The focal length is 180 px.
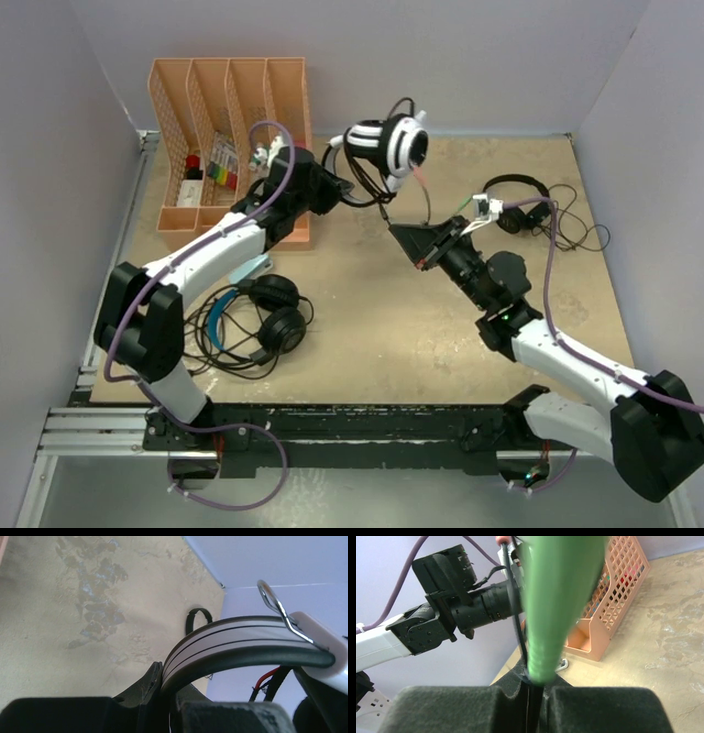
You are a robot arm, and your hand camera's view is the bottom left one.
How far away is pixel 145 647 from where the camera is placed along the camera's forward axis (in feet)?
1.339

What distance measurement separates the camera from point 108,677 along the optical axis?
335mm

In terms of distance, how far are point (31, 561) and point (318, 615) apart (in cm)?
77.2

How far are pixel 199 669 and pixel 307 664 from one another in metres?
0.042

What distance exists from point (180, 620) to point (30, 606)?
354mm

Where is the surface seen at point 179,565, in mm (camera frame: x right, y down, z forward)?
(8, -193, 483)

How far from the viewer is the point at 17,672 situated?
0.731 ft

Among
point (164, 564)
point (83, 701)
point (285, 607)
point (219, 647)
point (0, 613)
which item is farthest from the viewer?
point (285, 607)

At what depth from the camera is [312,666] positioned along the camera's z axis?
70 mm

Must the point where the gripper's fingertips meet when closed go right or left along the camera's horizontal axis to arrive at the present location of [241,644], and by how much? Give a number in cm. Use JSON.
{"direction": "right", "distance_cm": 3.4}

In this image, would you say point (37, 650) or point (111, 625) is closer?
point (37, 650)

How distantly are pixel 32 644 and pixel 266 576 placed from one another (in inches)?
27.45

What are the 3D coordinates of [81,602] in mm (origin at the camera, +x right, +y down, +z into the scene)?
(-152, -55, 279)

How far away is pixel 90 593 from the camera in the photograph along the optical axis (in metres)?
0.288

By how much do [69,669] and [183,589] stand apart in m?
0.355

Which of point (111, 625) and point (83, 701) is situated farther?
point (111, 625)

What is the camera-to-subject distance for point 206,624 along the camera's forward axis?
0.659 m

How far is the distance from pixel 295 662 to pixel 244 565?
60.8cm

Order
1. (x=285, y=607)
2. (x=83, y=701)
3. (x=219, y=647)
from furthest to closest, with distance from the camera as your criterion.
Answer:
(x=285, y=607)
(x=219, y=647)
(x=83, y=701)

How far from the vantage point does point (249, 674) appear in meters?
0.677

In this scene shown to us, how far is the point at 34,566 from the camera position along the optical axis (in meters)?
0.226

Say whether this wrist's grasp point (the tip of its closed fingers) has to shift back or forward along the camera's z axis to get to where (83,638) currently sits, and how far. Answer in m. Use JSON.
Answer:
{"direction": "forward", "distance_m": 0.140}

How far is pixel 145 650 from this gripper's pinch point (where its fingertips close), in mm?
269

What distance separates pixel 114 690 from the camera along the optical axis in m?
0.350

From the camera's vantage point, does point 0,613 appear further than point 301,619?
Yes

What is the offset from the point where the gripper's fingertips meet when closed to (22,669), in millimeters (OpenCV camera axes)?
(-193, 19, 79)

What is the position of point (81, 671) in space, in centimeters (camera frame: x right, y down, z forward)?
(-15.8, 5.8, 29.1)
